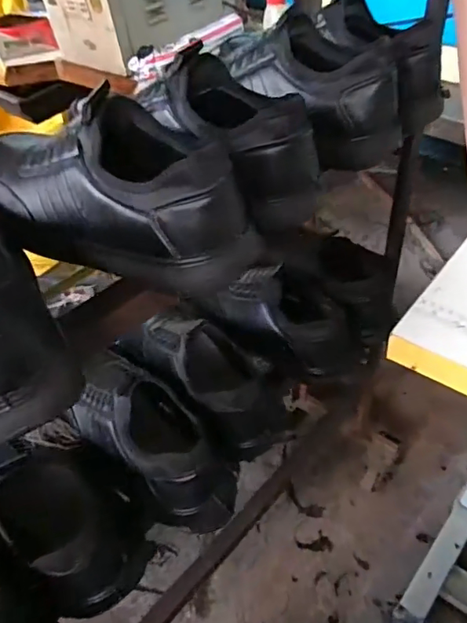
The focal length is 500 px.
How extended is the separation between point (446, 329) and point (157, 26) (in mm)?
847

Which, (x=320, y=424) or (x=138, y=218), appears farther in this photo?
(x=320, y=424)

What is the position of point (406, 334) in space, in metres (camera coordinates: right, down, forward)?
(0.175, 0.023, 0.482)

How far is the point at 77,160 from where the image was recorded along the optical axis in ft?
1.19

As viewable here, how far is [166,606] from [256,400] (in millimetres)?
404

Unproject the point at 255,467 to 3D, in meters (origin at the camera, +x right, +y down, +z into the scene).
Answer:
(0.055, 0.374, 1.158)

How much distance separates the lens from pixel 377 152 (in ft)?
1.55

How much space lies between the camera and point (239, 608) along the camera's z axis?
98.9 centimetres

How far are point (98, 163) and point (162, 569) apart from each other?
0.96 meters

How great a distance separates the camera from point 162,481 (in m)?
0.49

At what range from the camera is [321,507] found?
110.8 centimetres

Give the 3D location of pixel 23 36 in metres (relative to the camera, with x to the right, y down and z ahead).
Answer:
(-0.442, -0.583, 1.155)

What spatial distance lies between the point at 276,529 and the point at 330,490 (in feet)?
0.50

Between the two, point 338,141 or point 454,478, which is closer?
point 338,141

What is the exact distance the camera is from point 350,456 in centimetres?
108.1

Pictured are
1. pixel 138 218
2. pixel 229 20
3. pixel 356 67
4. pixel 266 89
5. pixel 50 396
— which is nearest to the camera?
pixel 50 396

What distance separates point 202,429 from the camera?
1.667 ft

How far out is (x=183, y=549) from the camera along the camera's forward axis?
1082mm

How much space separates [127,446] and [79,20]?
871 mm

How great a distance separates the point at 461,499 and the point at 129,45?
1140mm

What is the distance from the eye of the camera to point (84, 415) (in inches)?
22.05

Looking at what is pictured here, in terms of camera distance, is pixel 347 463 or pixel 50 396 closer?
pixel 50 396

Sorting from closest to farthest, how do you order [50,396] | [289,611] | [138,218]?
[50,396] → [138,218] → [289,611]
